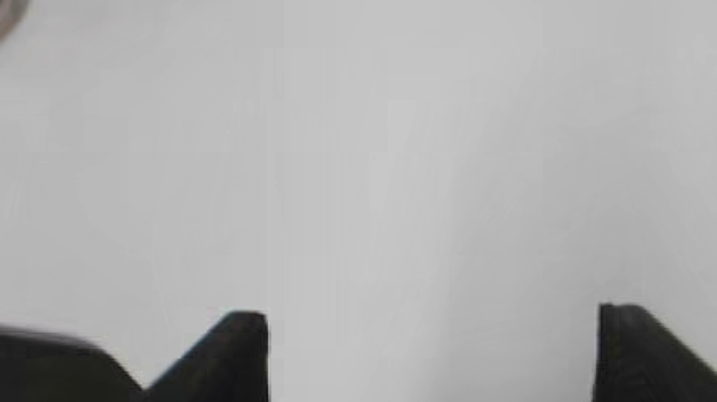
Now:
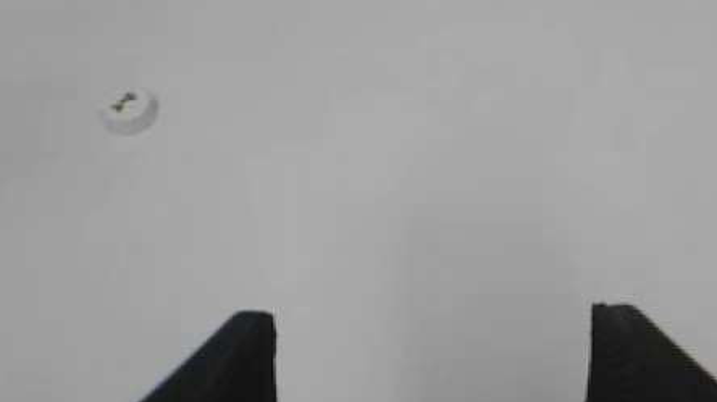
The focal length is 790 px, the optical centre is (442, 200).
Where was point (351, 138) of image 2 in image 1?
[501, 26]
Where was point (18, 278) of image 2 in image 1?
[147, 125]
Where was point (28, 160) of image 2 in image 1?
out of view
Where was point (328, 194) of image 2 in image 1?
[468, 87]
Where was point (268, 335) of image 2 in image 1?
on the gripper
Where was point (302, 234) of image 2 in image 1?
[434, 127]
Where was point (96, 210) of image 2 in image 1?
[228, 65]
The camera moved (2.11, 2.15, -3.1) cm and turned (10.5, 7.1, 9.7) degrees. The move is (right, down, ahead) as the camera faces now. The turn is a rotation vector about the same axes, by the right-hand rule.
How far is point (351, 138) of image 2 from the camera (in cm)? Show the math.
Same point in image 1: (501, 26)
Lens distortion: small
Without the rotation = (501, 26) rotated by (-10.5, -7.1, -9.7) degrees = (386, 174)
Shift in y = 174 - 138 = 36 px
Pixels from centre = 174 - 200 = -26 px
Depth = (focal length * move down - pixels from centre * move ahead) / shift = (790 * 2.15 - (-26) * (-3.1)) / 36 = (1698.5 - 80.6) / 36 = 1617.9 / 36 = 44.9 cm
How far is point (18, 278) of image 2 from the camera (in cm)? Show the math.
Same point in image 1: (147, 125)
Lens distortion: small
Without the rotation = (147, 125) rotated by (-10.5, -7.1, -9.7) degrees = (31, 332)
Shift in y = 332 - 278 = 54 px
Pixels from centre = 332 - 200 = 132 px
Depth = (focal length * move down - pixels from centre * move ahead) / shift = (790 * 2.15 - 132 * (-3.1)) / 54 = (1698.5 - (-409.2)) / 54 = 2107.7 / 54 = 39.0 cm
